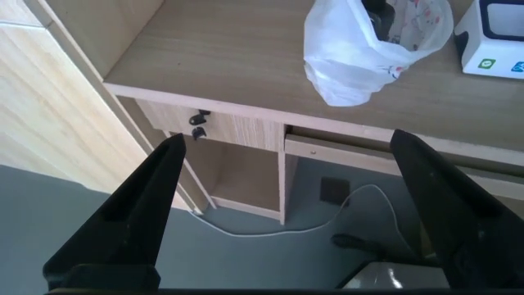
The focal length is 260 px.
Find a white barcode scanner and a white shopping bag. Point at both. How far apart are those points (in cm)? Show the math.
White barcode scanner: at (495, 41), depth ≈ 38.8 cm
White shopping bag: at (352, 56), depth ≈ 33.2 cm
Offset in the image plane ≈ 23.9 cm
Depth offset = 38.8 - 33.2 = 5.6 cm
Total distance = √(offset in the image plane² + depth offset²) = √(23.9² + 5.6²) = 24.5 cm
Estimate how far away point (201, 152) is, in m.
0.833
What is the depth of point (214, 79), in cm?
45.3
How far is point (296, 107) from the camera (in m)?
0.414
